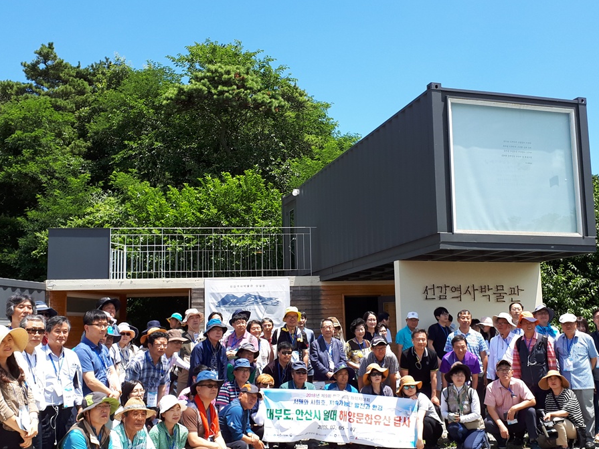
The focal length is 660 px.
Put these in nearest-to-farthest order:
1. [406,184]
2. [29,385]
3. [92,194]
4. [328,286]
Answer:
[29,385]
[406,184]
[328,286]
[92,194]

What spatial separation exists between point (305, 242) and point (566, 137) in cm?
678

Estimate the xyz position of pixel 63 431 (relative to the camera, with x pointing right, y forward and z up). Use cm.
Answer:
(-201, 558, -176)

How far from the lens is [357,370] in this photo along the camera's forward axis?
8.30 m

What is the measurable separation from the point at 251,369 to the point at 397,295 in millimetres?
4568

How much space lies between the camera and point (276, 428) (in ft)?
24.2

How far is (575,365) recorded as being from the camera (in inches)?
301

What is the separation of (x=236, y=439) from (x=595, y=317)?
15.4ft

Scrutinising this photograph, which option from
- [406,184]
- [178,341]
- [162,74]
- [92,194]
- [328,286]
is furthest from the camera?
[162,74]

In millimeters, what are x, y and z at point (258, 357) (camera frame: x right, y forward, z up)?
(-503, 8078, -1645)

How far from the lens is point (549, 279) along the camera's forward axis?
675 inches

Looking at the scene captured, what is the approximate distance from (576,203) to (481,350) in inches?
143

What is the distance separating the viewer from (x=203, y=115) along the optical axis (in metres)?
27.0

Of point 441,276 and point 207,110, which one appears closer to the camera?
point 441,276

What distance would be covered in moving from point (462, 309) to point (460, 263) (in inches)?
31.6

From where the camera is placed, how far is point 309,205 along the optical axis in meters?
16.1

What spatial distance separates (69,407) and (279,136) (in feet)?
77.4

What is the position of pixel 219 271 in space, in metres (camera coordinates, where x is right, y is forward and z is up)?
(-1.95, 16.15, -1.16)

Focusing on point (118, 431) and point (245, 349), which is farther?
point (245, 349)

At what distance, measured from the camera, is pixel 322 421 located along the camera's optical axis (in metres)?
7.54

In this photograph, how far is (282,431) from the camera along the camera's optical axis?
7392mm

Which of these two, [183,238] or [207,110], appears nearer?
[183,238]

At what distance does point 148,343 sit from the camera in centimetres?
715
